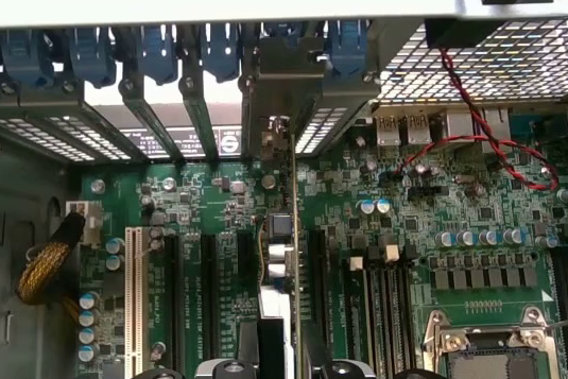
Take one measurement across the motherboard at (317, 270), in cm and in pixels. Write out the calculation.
Real size ≈ 27.7 cm
Edges: (81, 257), (557, 284)
Size in pixels = √((557 - 81)² + (284 - 257)²) = 477 px
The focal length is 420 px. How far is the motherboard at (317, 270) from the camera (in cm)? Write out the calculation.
Depth = focal length · real size / size in pixels = 420 · 27.7 / 477 = 24.4 cm
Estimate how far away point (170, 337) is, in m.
0.233
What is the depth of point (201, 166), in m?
0.250
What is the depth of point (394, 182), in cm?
24.8
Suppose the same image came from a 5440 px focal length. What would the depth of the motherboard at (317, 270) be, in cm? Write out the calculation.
Depth = focal length · real size / size in pixels = 5440 · 27.7 / 477 = 315.9 cm
